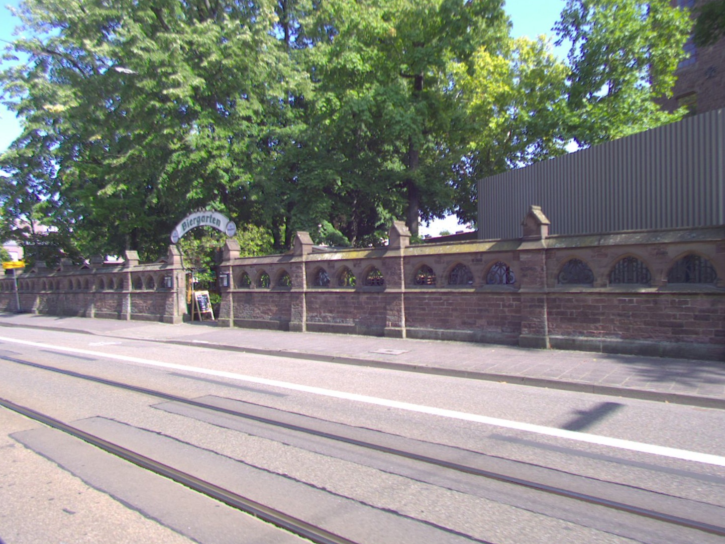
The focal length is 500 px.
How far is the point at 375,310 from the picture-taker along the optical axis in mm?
12660

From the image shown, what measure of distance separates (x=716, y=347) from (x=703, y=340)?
0.21m

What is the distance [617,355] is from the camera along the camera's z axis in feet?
28.8

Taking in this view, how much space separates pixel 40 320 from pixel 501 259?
22268 millimetres

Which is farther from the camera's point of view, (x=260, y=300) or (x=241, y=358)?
(x=260, y=300)

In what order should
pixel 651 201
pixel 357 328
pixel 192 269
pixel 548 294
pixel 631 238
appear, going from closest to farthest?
pixel 631 238
pixel 548 294
pixel 651 201
pixel 357 328
pixel 192 269

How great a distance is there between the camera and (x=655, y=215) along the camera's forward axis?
10.5m

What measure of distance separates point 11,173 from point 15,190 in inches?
44.0

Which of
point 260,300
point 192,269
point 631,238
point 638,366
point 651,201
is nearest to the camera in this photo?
point 638,366

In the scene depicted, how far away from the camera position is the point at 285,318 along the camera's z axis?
14.9m

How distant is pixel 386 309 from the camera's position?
12.4 metres

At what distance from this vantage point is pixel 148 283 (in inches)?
807

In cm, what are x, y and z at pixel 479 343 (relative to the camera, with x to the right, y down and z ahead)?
(254, 149, 1066)

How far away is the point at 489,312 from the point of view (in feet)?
35.1

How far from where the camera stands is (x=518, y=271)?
1213cm

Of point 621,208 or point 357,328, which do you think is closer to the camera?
point 621,208

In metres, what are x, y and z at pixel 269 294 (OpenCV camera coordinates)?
(-2.87, 0.67, 15.36)

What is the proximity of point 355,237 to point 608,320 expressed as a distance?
22.1 metres

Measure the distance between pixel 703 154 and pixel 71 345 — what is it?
1567 cm

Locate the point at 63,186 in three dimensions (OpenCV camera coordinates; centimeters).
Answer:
(-1749, -482, 2941)

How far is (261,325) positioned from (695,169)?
11870 millimetres

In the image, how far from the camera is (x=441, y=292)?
11425 mm

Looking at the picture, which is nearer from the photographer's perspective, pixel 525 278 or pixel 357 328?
pixel 525 278
